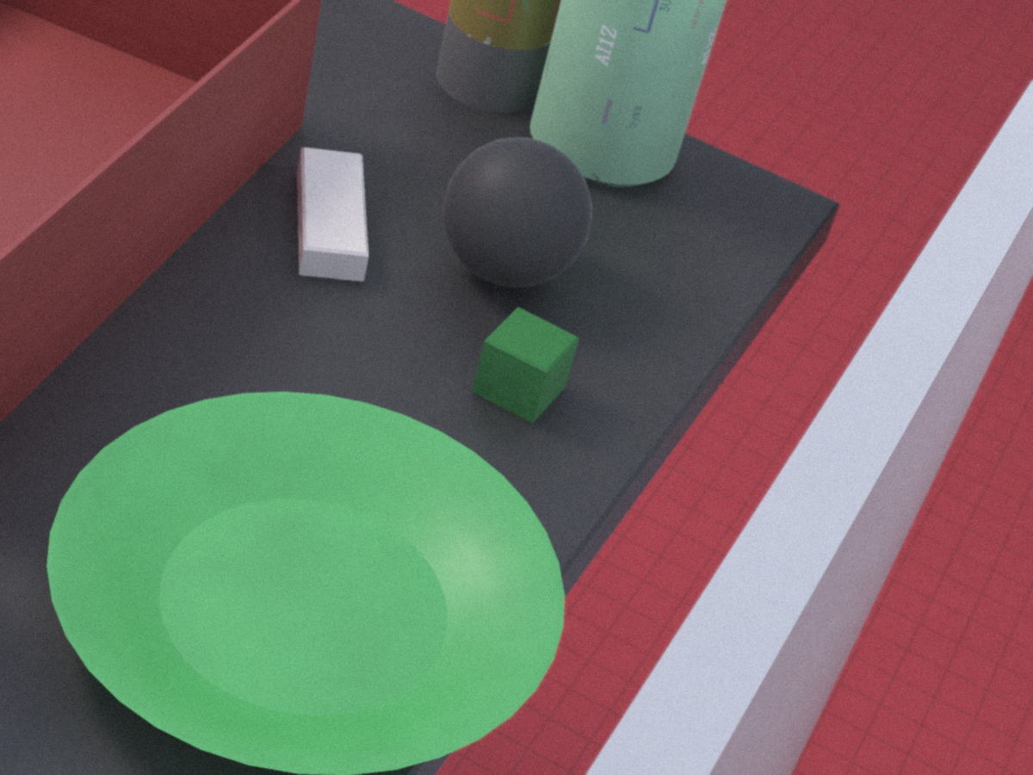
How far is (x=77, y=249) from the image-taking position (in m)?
0.77

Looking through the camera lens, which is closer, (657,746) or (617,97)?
(657,746)

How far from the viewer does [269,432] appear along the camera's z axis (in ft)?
2.53

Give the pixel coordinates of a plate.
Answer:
[306,583]

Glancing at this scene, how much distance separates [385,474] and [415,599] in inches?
2.47

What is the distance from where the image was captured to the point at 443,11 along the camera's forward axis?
8.784 feet

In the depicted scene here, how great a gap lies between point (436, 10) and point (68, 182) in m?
1.84

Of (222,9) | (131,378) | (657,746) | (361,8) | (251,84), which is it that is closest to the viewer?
(657,746)

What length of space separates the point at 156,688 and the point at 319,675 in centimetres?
6.4

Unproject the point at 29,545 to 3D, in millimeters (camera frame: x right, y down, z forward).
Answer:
(-187, 61, 720)

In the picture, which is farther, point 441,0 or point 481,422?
point 441,0

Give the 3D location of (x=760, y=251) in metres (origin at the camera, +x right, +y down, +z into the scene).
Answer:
(0.127, -0.071, 0.975)

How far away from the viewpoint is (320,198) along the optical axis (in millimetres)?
900

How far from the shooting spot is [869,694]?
1839mm

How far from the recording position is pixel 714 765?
1.194ft

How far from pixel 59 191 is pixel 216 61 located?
12.7cm

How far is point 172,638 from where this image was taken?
27.37 inches

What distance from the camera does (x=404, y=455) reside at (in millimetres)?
776
